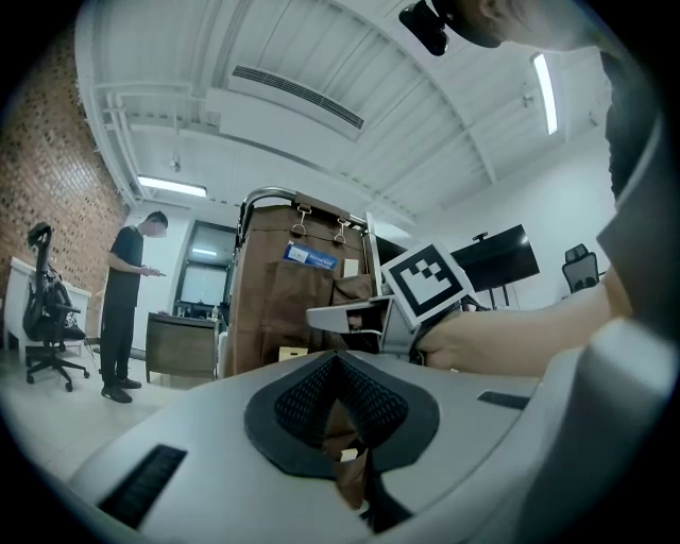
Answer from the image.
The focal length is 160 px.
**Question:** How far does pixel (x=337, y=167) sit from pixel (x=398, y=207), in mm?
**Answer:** 1740

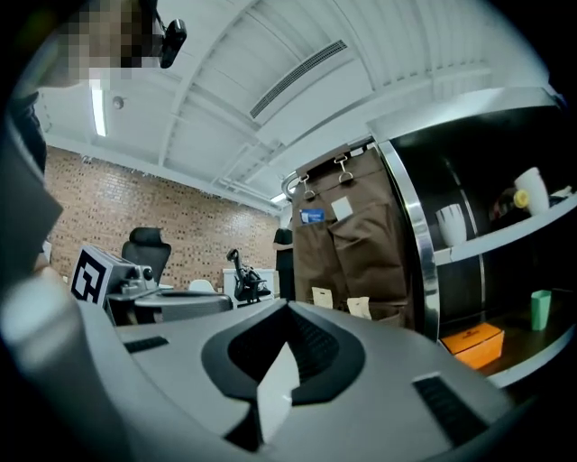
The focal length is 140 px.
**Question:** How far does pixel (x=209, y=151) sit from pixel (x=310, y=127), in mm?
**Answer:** 1828

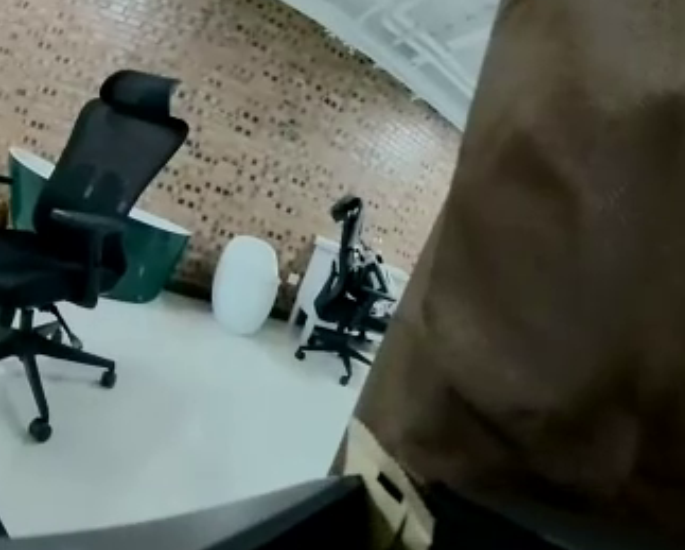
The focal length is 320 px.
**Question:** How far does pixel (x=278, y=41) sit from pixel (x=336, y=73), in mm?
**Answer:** 543

